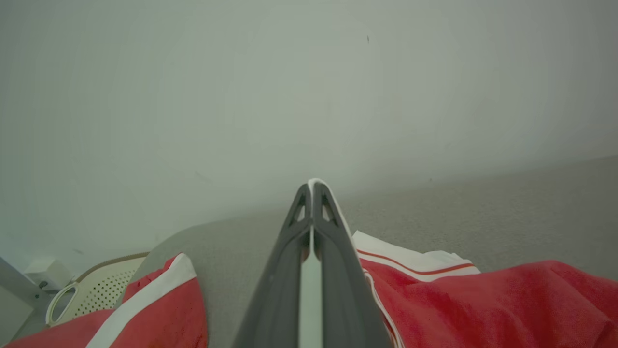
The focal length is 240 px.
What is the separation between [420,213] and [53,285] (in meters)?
0.992

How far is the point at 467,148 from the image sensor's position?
1.692 ft

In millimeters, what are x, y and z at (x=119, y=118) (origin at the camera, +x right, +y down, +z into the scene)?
(-367, -93, 450)

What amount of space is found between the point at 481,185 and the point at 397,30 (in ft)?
0.982

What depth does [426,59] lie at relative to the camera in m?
0.426

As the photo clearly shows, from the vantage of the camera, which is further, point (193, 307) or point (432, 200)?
point (432, 200)

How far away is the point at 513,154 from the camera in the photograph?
52.9 cm

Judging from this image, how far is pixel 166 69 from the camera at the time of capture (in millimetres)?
415

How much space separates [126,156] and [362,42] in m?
0.522

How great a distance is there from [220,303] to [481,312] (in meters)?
0.256

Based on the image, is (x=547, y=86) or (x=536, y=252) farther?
(x=547, y=86)

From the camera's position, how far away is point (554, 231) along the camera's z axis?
27.7cm

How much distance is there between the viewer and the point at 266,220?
39.7 cm

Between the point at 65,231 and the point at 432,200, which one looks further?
the point at 65,231

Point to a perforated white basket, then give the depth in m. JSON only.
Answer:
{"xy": [97, 289], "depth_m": 0.634}

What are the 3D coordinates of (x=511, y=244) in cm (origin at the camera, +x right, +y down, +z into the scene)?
(24.4, 9.4, 27.3)

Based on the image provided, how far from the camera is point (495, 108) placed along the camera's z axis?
18.70 inches

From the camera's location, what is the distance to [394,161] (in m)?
0.523
